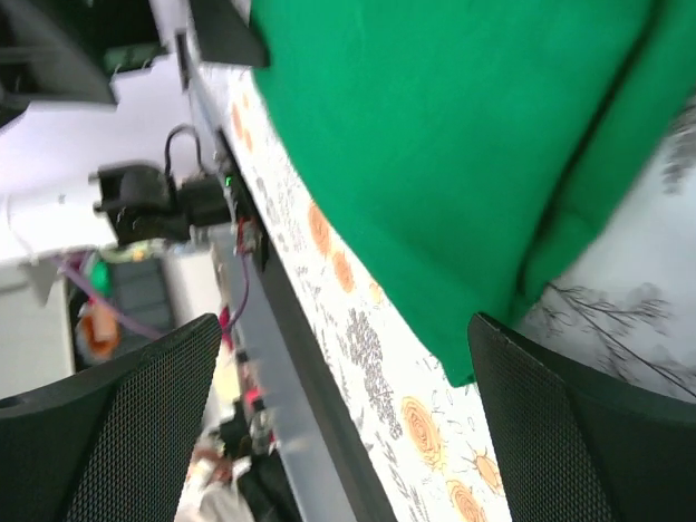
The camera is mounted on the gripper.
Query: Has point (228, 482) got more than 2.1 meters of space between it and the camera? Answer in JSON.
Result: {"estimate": false}
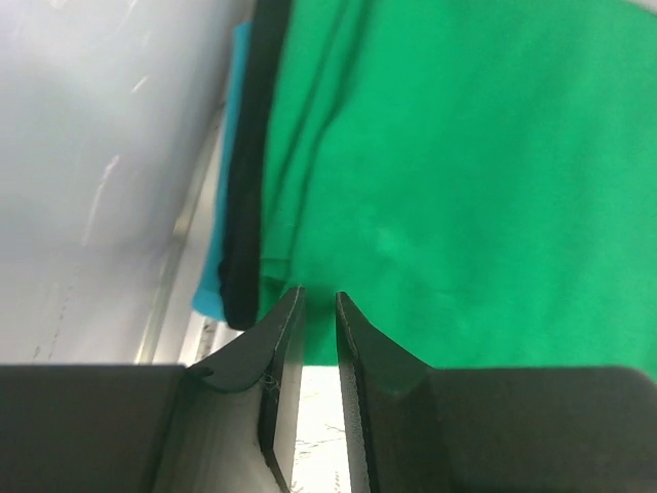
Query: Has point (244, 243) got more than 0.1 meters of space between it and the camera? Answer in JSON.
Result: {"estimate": true}
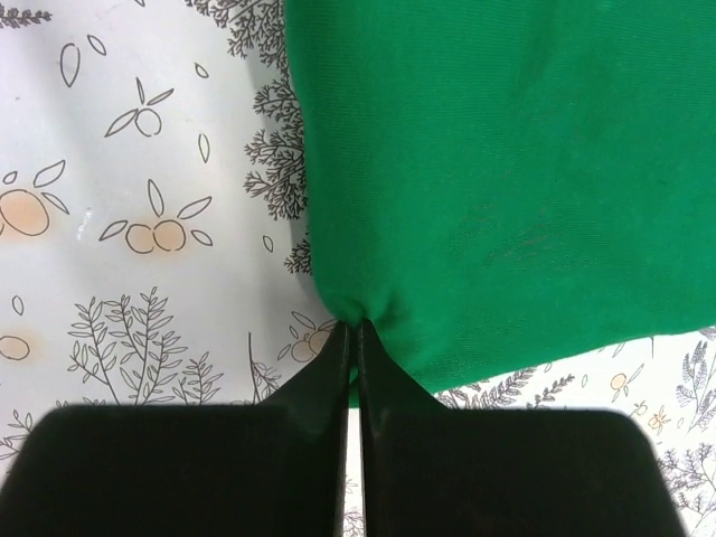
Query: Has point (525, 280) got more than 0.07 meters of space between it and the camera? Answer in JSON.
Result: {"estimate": true}
